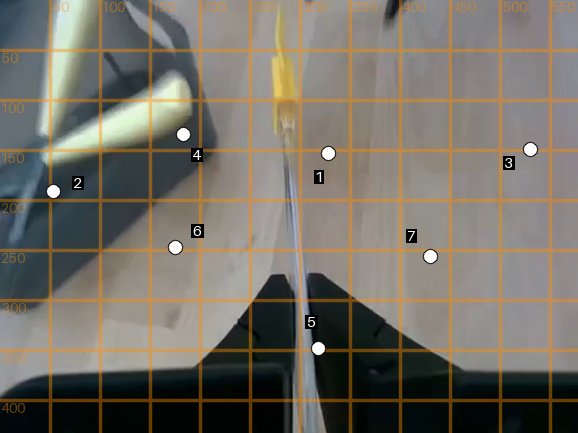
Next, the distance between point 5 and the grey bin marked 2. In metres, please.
Approx. 0.21 metres

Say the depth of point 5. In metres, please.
Approx. 0.08 metres

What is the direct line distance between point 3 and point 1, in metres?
Approx. 0.11 metres

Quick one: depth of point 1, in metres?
Approx. 0.24 metres

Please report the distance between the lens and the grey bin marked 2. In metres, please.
Approx. 0.23 metres

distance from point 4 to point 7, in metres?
Approx. 0.15 metres

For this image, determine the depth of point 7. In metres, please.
Approx. 0.21 metres

